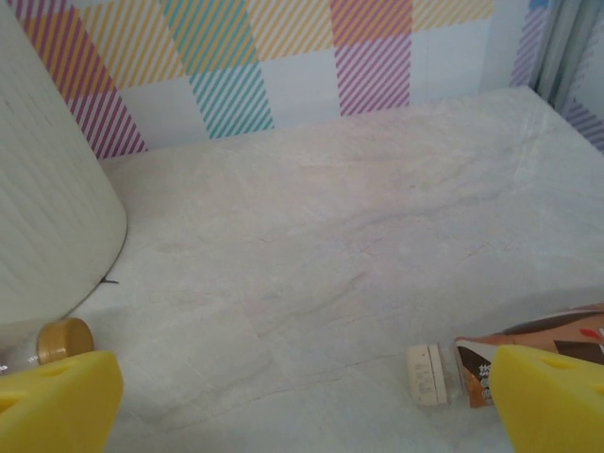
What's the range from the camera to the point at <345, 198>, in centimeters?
The depth is 35.5cm.
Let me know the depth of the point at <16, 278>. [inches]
I'd say 10.4in.
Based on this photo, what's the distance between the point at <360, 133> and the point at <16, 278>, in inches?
Estimated: 13.9in.
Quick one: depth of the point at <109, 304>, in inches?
Roughly 12.3in.
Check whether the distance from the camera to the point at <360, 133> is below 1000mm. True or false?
true
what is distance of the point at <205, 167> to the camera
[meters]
About 0.432m from the camera.
